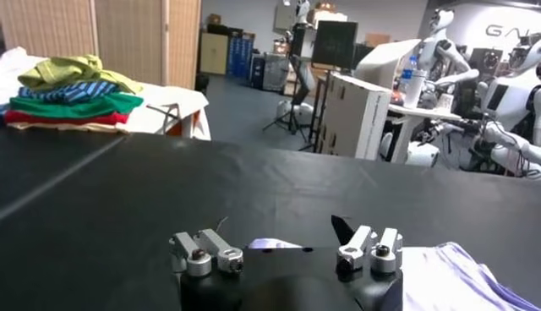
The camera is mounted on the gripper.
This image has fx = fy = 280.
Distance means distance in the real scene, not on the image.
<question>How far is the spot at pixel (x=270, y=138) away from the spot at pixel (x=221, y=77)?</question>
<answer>Around 4.00 meters</answer>
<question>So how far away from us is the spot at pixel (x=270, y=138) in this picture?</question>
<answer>Around 3.33 meters</answer>
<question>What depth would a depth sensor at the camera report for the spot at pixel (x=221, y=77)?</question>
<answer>Around 6.74 meters</answer>
